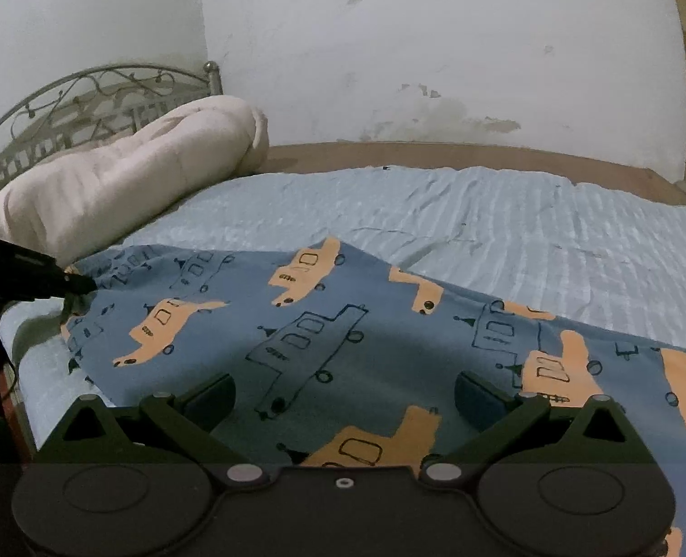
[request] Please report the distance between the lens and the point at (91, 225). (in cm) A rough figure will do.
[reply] ~44 centimeters
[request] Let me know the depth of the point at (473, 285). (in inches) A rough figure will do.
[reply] ~9 inches
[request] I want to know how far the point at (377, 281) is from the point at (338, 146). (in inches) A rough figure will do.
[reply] ~47 inches
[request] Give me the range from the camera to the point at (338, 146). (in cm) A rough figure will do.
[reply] ~130 centimeters
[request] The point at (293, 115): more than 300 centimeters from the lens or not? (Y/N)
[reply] N
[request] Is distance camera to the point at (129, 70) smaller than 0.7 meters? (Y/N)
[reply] N
